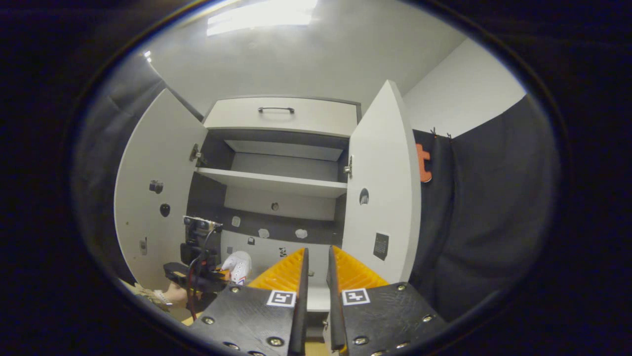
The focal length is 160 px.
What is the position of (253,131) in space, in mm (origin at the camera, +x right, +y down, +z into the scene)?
(-198, -176, 446)

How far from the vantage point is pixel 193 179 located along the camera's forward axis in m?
0.39

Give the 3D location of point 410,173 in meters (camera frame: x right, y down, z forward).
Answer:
(0.105, -0.010, 0.158)

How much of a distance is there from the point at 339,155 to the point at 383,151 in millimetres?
430

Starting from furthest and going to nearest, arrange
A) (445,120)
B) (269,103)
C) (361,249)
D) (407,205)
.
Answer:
(445,120) → (269,103) → (361,249) → (407,205)

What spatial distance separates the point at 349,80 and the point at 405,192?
183.4 cm

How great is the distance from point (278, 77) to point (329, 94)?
66.8cm

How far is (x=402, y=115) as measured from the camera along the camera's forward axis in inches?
6.93

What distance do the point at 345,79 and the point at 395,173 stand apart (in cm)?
178.3

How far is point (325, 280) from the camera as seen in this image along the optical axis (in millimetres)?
582

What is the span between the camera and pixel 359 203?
31.5cm

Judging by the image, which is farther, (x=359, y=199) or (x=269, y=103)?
(x=269, y=103)

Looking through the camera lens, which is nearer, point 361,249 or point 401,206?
point 401,206

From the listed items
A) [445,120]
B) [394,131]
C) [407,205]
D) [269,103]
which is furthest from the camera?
[445,120]

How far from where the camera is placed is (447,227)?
2.102 ft

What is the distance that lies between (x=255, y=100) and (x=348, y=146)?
0.37 m

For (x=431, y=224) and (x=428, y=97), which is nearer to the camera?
(x=431, y=224)

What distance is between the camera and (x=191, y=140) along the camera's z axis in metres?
0.34

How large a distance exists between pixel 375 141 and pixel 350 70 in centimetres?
162.6

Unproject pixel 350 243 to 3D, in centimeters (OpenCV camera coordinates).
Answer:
(7.4, 15.7, 32.6)

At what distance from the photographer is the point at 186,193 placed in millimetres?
358

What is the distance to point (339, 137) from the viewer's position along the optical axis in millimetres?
450

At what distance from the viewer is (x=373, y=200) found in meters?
0.25
